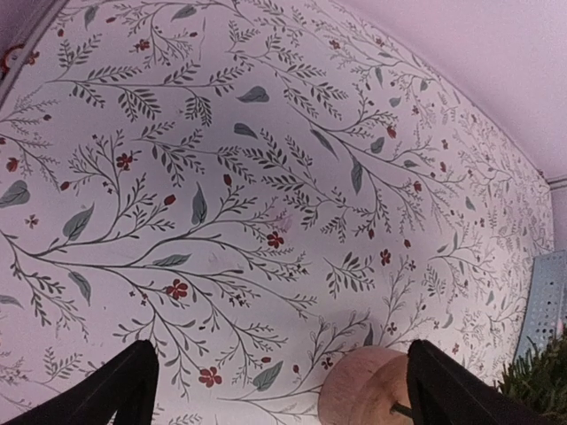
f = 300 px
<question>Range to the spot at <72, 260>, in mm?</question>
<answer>183 mm</answer>
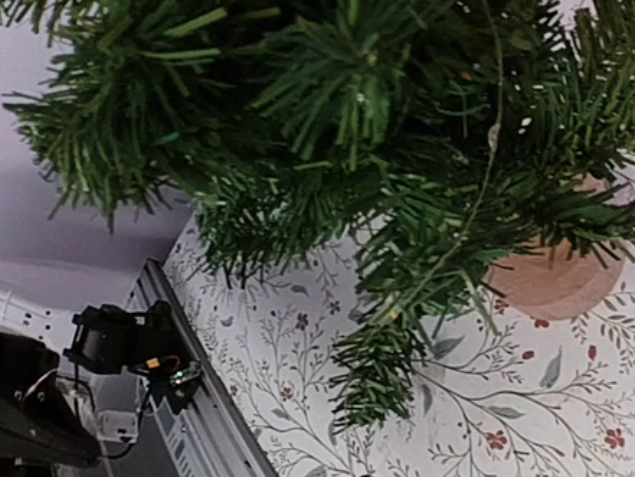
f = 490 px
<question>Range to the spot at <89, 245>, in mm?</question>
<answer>773 mm</answer>
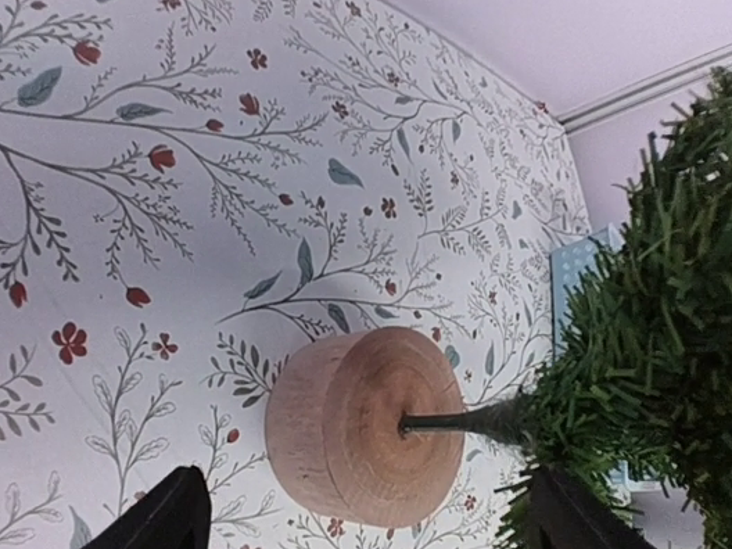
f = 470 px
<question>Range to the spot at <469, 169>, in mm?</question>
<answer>448 mm</answer>
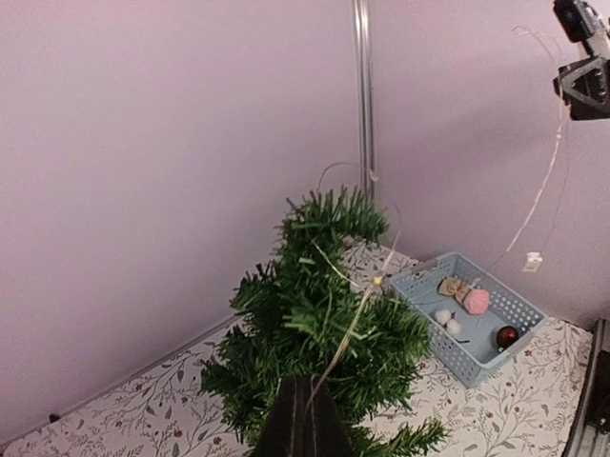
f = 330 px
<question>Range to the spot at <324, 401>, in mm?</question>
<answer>76 mm</answer>
